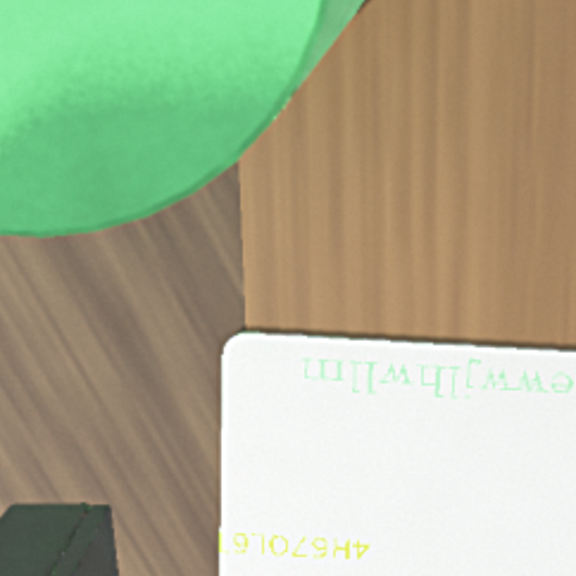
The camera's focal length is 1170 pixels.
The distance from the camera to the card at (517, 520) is 15.9 cm.
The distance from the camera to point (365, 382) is 15.5 cm.
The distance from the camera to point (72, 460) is 16.5 cm.
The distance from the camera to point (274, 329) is 15.5 cm.
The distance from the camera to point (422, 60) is 14.3 cm.
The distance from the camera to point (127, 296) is 15.7 cm.
